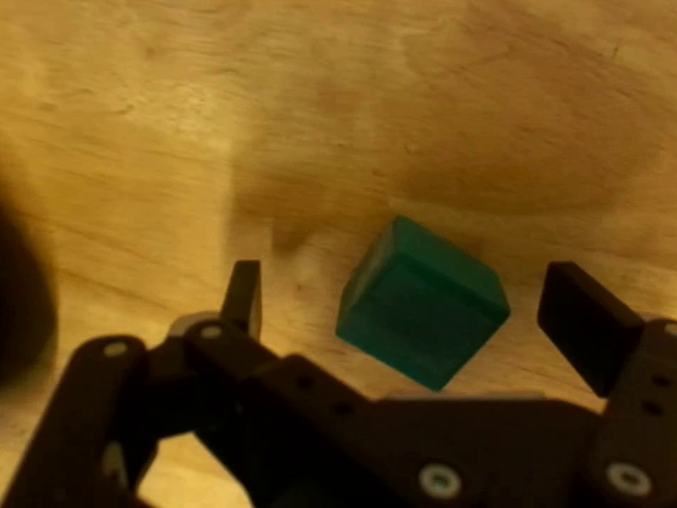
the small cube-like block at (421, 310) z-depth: 15.3 centimeters
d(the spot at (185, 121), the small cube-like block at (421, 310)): 10.3 centimeters
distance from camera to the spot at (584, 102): 16.4 centimeters
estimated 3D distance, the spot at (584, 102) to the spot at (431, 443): 13.2 centimeters
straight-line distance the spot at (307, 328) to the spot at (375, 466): 13.5 centimeters
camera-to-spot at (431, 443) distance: 7.4 centimeters
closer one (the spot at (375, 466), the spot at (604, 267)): The spot at (375, 466)
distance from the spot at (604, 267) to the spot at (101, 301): 19.2 centimeters
